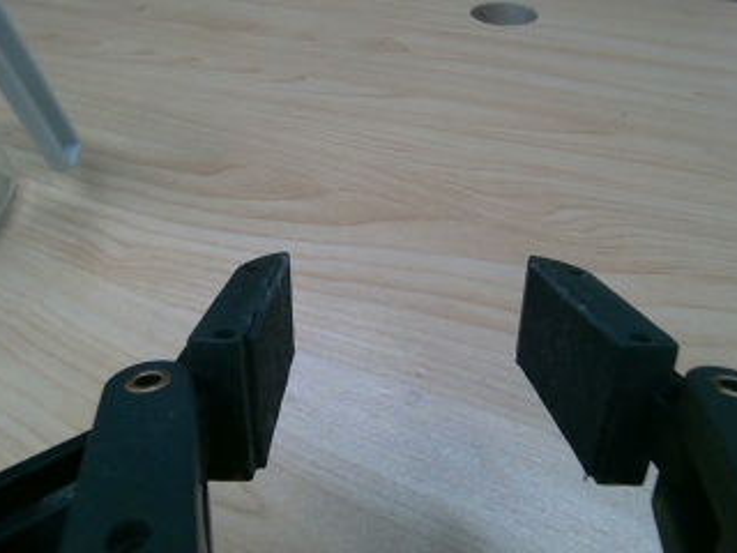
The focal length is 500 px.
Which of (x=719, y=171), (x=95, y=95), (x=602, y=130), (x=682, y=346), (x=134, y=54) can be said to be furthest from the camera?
(x=134, y=54)

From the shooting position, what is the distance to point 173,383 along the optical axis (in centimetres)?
6.8

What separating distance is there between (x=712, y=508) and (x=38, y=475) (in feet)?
0.280

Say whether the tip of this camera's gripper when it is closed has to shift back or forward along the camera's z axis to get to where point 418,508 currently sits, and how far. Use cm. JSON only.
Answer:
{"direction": "forward", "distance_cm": 2.2}

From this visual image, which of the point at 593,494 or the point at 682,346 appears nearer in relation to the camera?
the point at 593,494

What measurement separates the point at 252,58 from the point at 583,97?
211 millimetres

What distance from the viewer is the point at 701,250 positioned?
0.655ft

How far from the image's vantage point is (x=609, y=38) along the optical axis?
0.346 meters

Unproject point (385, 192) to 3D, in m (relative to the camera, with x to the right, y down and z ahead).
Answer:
(0.008, -0.038, 0.229)

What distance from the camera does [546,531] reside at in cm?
13.0

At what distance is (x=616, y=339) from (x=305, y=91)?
0.873 ft

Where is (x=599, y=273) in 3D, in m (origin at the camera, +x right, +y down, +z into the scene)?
(0.089, -0.001, 0.192)

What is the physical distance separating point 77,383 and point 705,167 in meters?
0.282

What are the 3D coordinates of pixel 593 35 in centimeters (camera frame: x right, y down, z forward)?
(15.8, -17.0, 35.1)

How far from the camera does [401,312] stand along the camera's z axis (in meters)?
0.180

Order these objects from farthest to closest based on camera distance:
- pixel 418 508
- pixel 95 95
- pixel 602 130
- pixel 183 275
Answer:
1. pixel 95 95
2. pixel 602 130
3. pixel 183 275
4. pixel 418 508

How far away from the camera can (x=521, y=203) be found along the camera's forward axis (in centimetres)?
22.2

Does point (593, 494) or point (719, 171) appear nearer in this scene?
point (593, 494)

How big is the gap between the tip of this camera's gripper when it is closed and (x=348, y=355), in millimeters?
61

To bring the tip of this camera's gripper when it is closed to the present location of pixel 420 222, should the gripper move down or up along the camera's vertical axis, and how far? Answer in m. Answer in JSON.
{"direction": "up", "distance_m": 0.029}

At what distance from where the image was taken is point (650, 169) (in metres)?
0.238

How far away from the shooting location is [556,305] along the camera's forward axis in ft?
0.296

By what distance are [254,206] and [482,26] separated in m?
0.249

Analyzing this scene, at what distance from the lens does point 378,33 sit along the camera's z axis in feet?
1.176

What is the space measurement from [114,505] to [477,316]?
0.475 ft

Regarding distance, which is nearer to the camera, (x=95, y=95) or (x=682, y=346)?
(x=682, y=346)

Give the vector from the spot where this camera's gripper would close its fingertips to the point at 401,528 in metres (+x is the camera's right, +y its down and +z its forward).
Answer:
(0.001, 0.060, 0.018)
